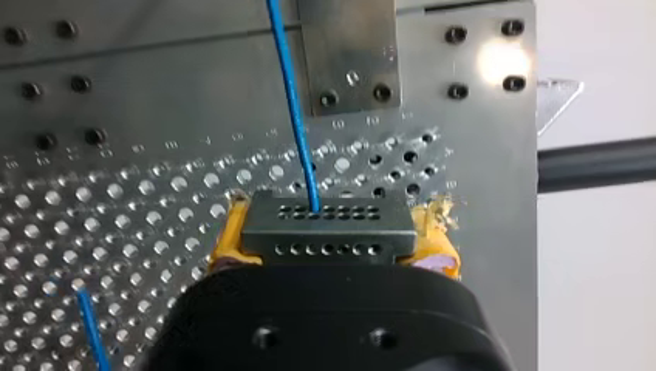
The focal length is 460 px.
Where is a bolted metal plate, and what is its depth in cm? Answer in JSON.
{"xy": [348, 47], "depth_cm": 25.6}
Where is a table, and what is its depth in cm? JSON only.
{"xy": [116, 201], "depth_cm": 28.9}
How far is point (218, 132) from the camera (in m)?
0.275
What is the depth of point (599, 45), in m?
0.286
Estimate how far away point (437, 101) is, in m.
0.265
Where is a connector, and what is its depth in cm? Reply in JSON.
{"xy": [324, 231], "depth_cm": 11.4}
